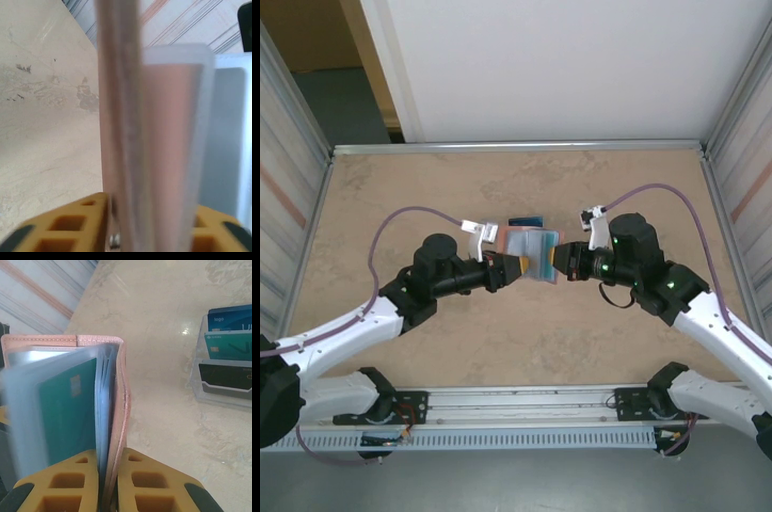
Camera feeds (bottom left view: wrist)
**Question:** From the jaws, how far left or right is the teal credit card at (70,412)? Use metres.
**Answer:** left: 0.02m

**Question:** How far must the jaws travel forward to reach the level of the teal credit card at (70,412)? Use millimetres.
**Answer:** about 16mm

